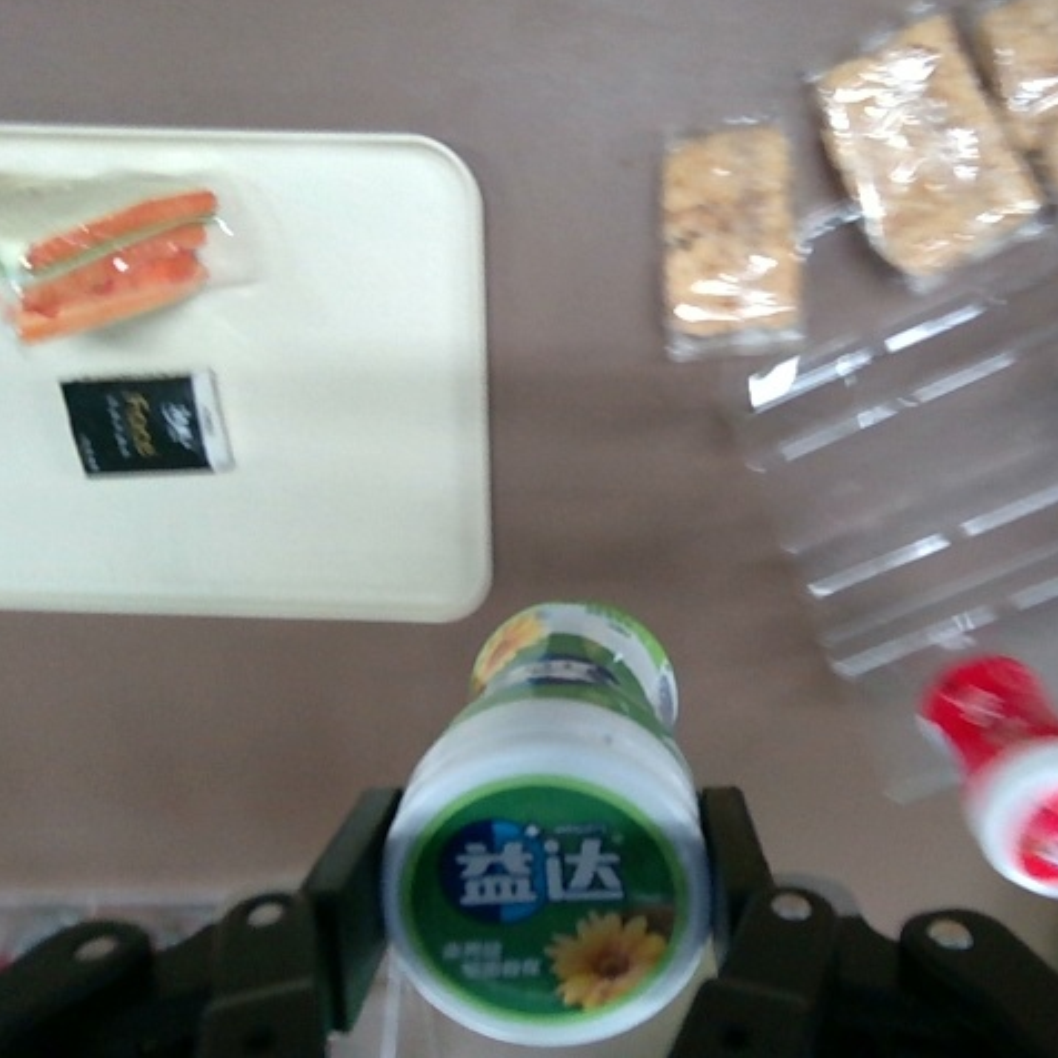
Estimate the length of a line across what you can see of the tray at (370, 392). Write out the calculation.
Real span: about 27.5 cm
Edges: (185, 613), (197, 131)
Span in pixels = sqrt((197 - 185)^2 + (613 - 131)^2) = 482 px
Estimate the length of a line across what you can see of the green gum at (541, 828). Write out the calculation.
Real span: about 5.0 cm
Edges: (382, 858), (697, 800)
Span in pixels = sqrt((697 - 382)^2 + (858 - 800)^2) = 320 px
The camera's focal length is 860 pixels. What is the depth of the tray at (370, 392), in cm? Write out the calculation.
Depth = focal length * real span / span in pixels = 860 * 27.5 / 482 = 49.1 cm
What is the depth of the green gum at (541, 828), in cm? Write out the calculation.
Depth = focal length * real span / span in pixels = 860 * 5.0 / 320 = 13.4 cm
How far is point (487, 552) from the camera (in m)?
0.51
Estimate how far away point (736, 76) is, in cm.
41.7
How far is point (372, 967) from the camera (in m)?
0.13
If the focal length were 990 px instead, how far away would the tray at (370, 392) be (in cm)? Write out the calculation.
Depth = focal length * real span / span in pixels = 990 * 27.5 / 482 = 56.5 cm
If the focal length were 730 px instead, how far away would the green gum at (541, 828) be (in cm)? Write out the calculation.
Depth = focal length * real span / span in pixels = 730 * 5.0 / 320 = 11.4 cm
